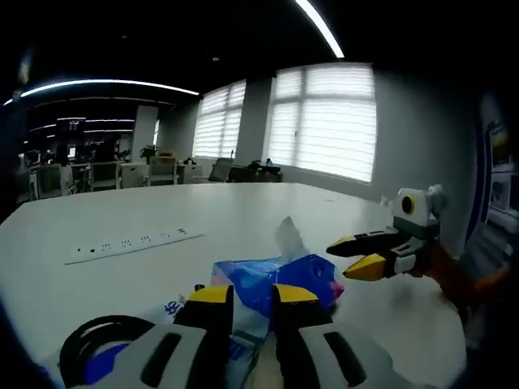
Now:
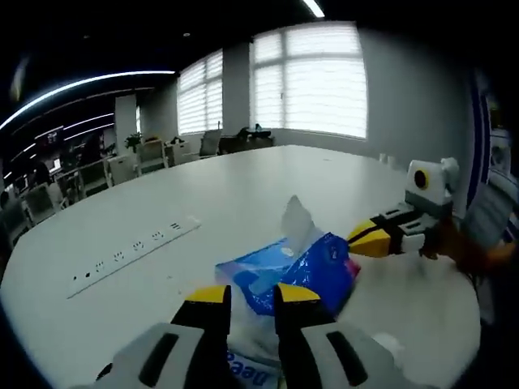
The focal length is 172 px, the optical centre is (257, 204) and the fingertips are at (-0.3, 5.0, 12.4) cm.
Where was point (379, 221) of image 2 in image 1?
[361, 238]
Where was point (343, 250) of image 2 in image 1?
[328, 270]
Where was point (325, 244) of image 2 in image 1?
[310, 262]
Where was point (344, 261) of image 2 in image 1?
[328, 280]
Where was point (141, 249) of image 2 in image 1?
[148, 242]
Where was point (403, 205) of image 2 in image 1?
[390, 229]
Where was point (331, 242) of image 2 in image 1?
[316, 262]
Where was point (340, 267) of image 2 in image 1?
[325, 285]
